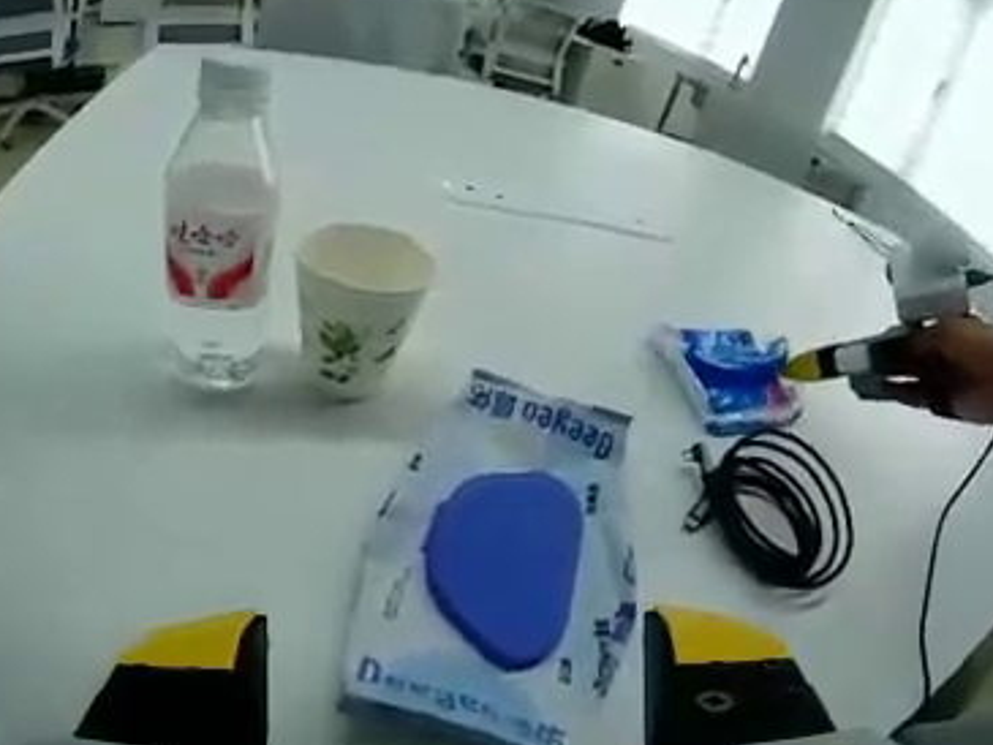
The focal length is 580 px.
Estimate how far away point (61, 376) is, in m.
0.270
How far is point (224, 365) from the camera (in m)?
0.288
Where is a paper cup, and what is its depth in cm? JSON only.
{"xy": [371, 316], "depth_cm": 28.0}
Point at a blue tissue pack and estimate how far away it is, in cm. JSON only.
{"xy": [727, 371], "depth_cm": 41.9}
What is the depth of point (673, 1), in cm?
334.2
